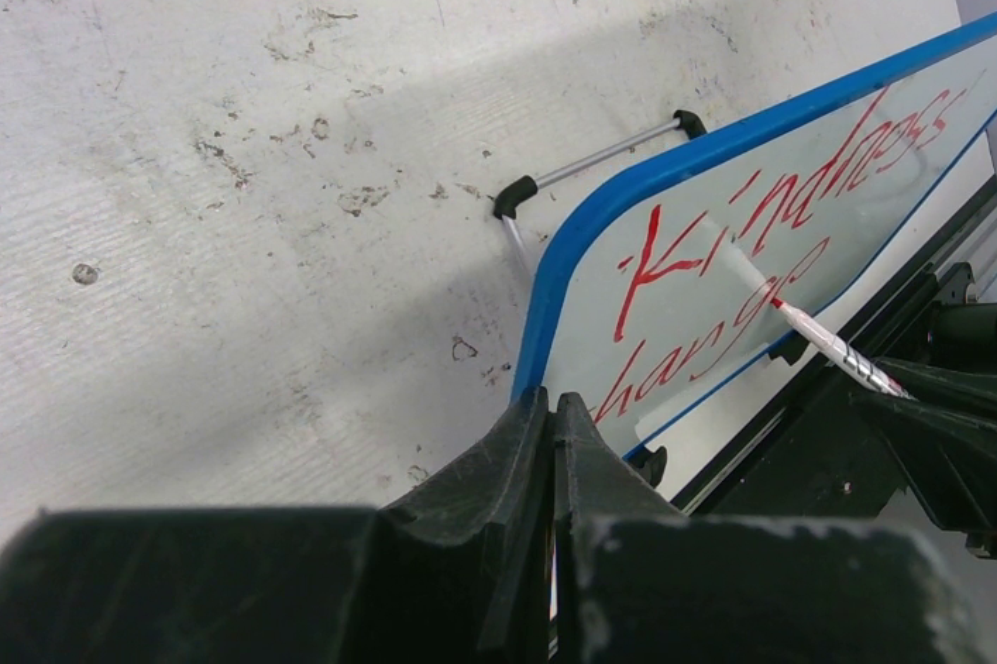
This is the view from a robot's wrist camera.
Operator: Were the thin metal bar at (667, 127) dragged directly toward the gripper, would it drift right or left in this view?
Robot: Left
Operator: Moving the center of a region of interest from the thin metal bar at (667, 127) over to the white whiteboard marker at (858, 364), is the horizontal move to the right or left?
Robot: Right
